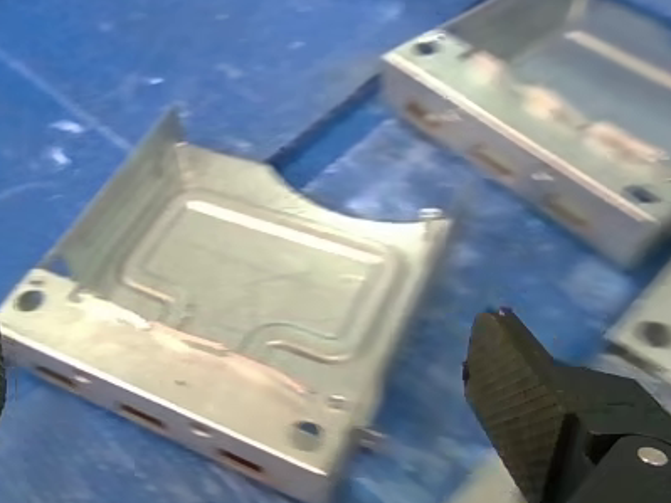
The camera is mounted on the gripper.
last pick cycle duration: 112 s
Determine whether the spot at x=73, y=182 is positioned farther from the camera than the accessories at x=224, y=338. Return a boolean.
True
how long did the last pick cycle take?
112 s
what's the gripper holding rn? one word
nothing
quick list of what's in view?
stamped metal brackets, blue surface, black gripper finger
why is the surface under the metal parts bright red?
it's not red, it's blue
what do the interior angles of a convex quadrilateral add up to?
They add up to 360 degrees.
